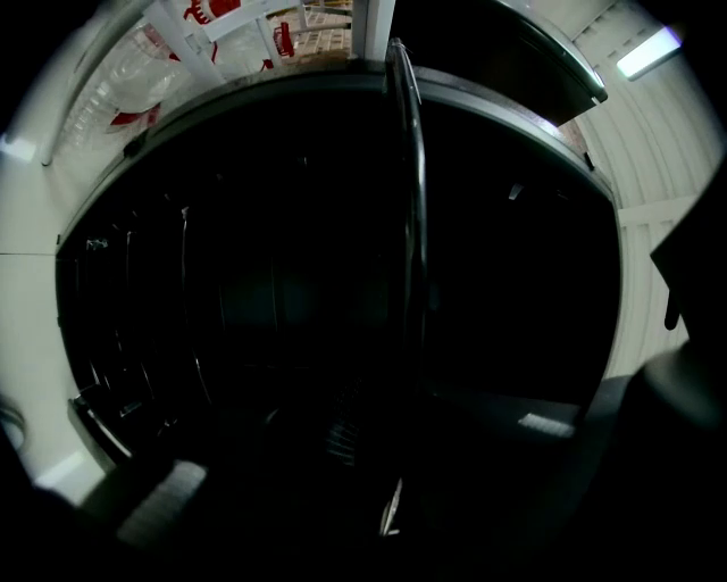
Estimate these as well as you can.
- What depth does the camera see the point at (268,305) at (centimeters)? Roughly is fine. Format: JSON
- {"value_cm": 32}
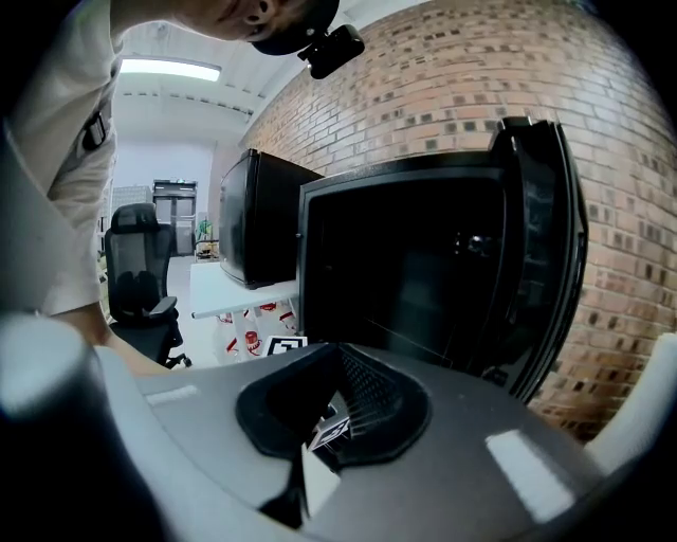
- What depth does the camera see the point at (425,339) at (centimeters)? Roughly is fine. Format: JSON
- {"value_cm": 44}
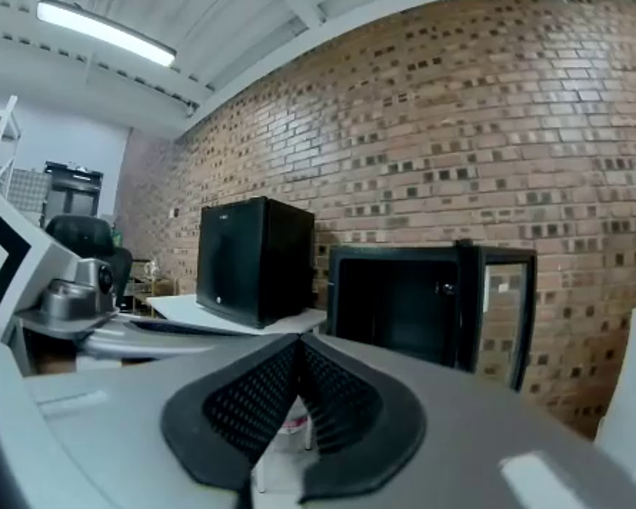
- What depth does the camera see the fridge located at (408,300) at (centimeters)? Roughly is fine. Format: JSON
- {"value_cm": 77}
